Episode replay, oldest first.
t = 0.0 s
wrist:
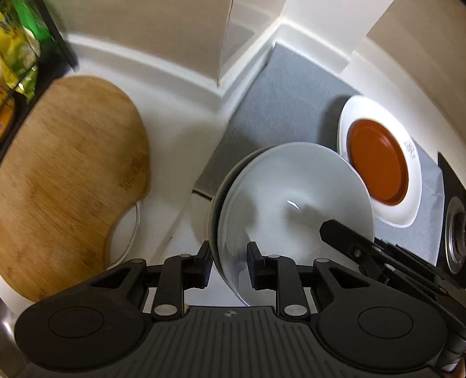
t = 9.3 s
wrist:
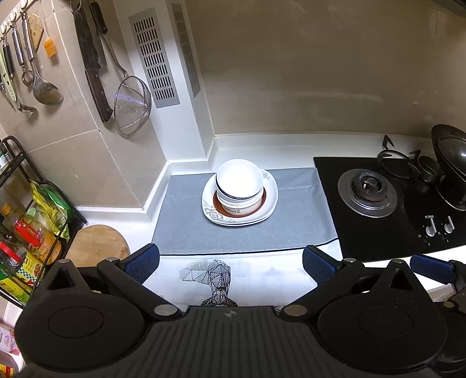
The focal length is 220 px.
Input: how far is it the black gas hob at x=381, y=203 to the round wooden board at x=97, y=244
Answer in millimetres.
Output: 865 mm
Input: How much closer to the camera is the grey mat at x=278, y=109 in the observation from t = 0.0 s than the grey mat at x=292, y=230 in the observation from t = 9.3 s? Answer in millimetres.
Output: 249 mm
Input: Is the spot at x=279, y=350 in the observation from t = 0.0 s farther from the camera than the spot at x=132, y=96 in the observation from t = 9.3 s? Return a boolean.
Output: false
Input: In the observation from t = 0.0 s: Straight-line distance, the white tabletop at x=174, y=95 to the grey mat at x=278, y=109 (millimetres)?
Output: 147 mm
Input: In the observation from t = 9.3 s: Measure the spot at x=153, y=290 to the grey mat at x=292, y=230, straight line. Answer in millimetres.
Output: 380 mm
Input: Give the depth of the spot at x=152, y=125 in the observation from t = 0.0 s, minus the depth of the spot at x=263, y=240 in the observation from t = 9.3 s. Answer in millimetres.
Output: -267 mm
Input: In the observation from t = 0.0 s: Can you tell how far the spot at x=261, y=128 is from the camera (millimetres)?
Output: 292 mm
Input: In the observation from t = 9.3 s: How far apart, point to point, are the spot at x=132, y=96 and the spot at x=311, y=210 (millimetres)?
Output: 556 mm
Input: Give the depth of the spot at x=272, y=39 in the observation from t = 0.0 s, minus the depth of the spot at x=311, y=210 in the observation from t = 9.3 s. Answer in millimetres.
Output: -272 mm
